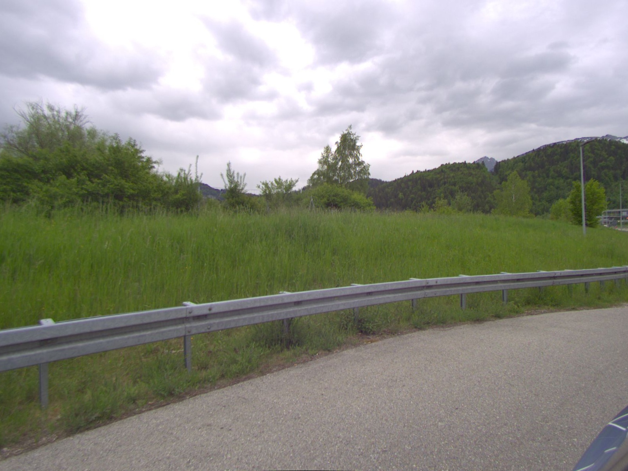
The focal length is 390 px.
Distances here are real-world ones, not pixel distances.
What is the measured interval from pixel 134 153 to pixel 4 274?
320 inches

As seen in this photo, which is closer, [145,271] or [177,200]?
[145,271]

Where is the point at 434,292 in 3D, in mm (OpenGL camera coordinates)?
(1983, -898, -6468)

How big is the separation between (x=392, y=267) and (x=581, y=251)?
11.1 m

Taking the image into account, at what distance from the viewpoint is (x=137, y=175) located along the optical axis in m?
12.5

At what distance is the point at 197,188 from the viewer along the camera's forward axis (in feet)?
52.9

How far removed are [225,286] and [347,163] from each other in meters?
37.6

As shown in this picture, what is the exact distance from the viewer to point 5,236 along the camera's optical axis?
660cm

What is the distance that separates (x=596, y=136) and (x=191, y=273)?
86.3ft

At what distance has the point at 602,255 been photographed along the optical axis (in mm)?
15325

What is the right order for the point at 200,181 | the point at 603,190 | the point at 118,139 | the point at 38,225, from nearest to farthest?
the point at 38,225 < the point at 118,139 < the point at 200,181 < the point at 603,190

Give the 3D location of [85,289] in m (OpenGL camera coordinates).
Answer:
(-3.35, -0.76, -5.67)

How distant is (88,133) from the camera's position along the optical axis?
13.7 m

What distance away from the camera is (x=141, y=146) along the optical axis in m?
15.3

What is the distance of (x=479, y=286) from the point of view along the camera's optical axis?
7159mm

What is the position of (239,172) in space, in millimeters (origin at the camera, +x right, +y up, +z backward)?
(-3174, 2575, -16524)

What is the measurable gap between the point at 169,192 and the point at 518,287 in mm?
12129

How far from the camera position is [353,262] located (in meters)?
9.54

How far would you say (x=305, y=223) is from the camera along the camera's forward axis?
1097cm

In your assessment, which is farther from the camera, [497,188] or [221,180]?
[497,188]

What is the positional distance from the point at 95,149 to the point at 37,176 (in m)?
1.78

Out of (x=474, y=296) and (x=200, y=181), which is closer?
(x=474, y=296)

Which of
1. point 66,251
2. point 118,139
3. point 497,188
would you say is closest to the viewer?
point 66,251
